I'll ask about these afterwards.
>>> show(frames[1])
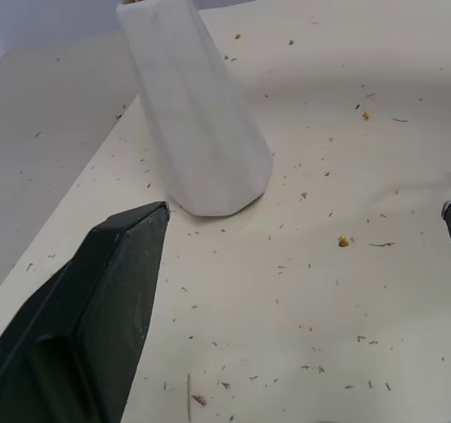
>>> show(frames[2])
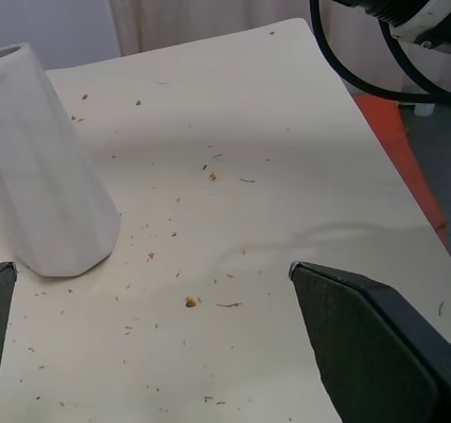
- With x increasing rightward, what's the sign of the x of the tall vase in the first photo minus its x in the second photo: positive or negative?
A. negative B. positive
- B.
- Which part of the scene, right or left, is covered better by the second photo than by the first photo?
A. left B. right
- B.
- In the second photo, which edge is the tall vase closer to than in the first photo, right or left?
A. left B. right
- A.
